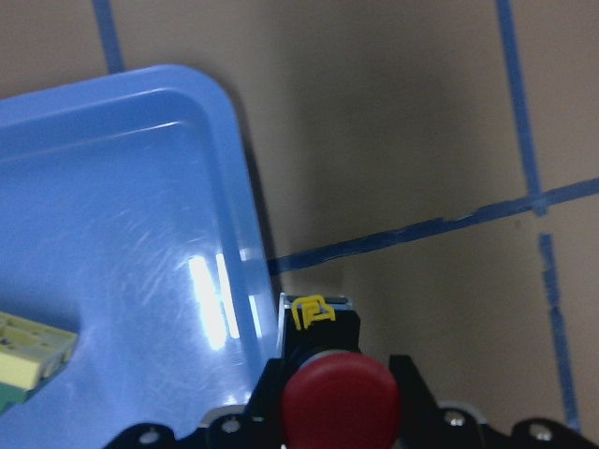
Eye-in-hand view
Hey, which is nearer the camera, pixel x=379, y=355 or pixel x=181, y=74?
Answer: pixel x=181, y=74
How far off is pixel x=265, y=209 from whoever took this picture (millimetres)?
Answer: 268mm
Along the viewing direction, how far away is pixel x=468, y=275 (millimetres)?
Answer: 282mm
